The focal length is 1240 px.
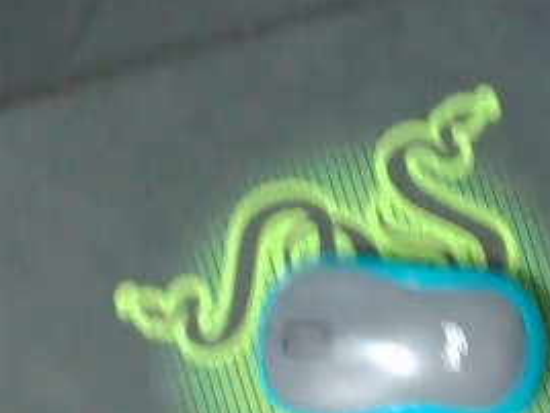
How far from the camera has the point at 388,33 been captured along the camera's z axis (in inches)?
17.13

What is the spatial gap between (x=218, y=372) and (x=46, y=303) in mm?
63

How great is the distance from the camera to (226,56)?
0.437 m

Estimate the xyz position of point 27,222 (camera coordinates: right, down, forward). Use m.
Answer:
(-0.084, 0.006, 0.433)

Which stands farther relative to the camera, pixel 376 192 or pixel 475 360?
pixel 376 192

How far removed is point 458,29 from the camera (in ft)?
1.423

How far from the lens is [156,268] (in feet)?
1.407

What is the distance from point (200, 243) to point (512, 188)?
0.357ft

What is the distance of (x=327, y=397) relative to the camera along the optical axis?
0.396m

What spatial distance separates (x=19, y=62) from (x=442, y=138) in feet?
0.482

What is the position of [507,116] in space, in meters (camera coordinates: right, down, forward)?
(0.080, -0.031, 0.429)

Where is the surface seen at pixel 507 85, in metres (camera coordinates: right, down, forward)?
(0.080, -0.042, 0.430)

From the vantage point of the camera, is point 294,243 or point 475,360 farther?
point 294,243

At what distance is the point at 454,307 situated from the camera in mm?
384

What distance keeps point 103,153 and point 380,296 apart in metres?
0.112

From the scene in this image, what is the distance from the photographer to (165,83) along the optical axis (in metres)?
0.437

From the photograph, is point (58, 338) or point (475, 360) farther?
point (58, 338)

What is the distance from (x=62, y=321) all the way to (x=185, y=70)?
0.095 meters

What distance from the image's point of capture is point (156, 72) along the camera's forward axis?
438 millimetres

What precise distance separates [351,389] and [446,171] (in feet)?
0.282

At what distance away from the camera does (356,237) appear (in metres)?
0.426
